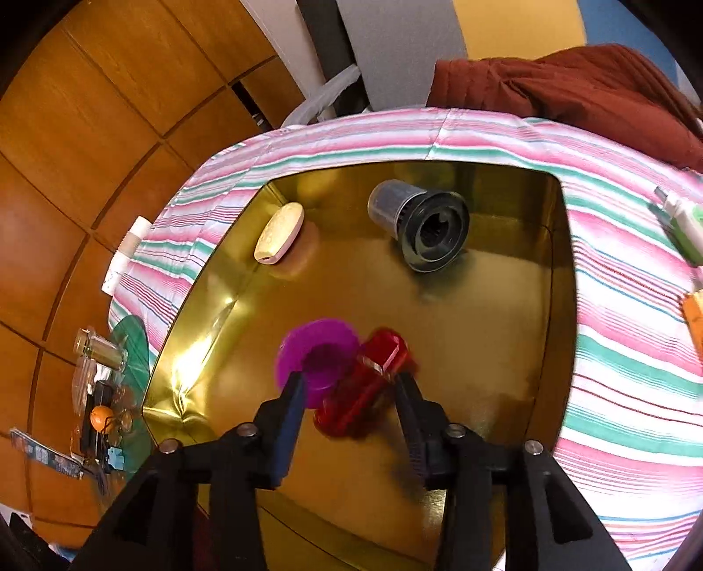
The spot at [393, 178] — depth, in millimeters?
about 194 millimeters

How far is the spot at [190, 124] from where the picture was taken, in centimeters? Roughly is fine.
about 66 centimeters

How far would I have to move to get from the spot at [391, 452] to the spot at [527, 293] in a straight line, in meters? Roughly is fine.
about 0.13 meters

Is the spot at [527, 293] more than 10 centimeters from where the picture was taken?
yes

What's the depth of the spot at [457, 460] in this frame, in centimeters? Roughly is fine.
about 7 centimeters

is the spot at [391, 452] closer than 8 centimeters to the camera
no

